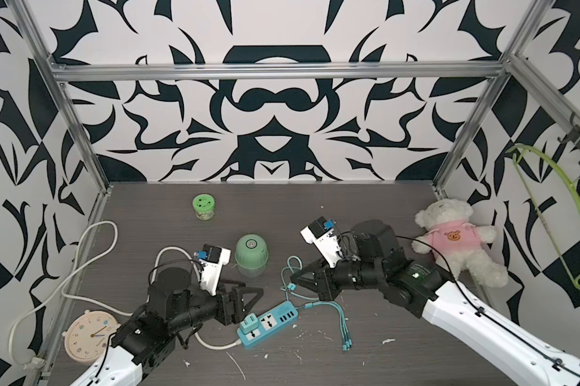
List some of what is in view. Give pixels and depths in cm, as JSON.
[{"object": "green cordless meat grinder", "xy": [252, 254], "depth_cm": 92.4}, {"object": "small green lid jar", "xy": [203, 204], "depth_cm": 109.8}, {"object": "teal power strip", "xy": [280, 315], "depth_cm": 89.4}]
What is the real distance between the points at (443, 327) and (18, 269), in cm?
90.2
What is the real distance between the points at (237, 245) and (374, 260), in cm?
43.2
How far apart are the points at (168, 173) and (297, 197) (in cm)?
45.7
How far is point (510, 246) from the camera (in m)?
0.938
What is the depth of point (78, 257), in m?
1.082
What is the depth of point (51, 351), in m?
0.889
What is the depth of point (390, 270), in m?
0.578
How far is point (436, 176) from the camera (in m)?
1.247
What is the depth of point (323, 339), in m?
0.887
